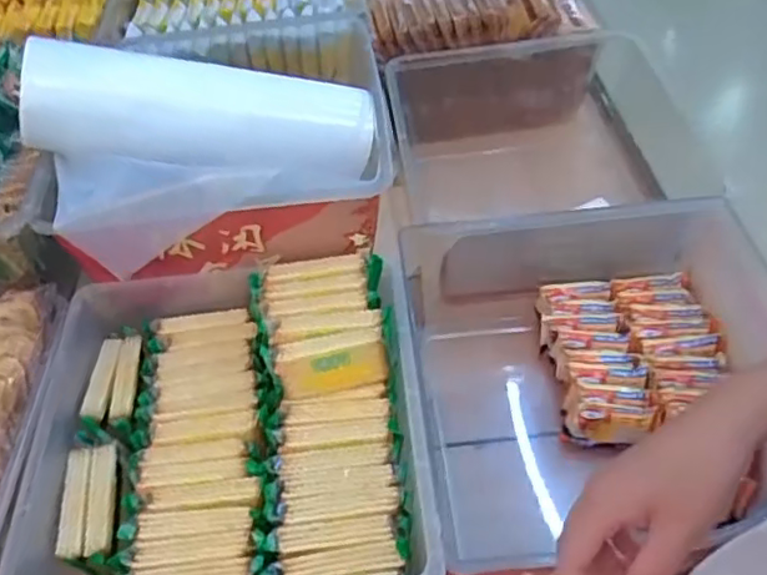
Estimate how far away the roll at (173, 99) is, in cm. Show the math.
Edge pixels: (20, 90), (374, 139)
Real size ≈ 32.0 cm
Size in pixels = √((374 − 20)² + (139 − 90)²) = 357 px
Focal length ≈ 700 px
Distance = focal length × real size / size in pixels = 700 × 32.0 / 357 = 62.7 cm
